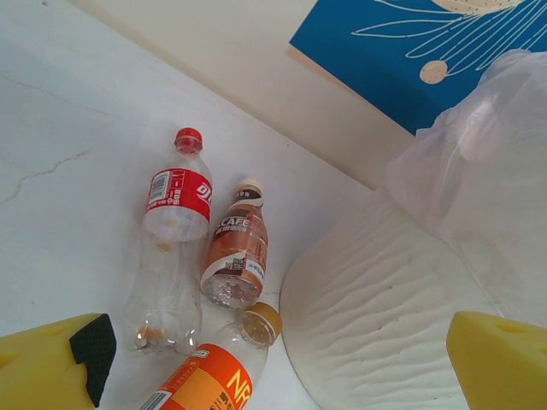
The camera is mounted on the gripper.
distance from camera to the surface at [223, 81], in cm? 51.4 cm.
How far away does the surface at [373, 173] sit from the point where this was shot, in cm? 61.1 cm.
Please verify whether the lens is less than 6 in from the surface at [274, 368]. No.
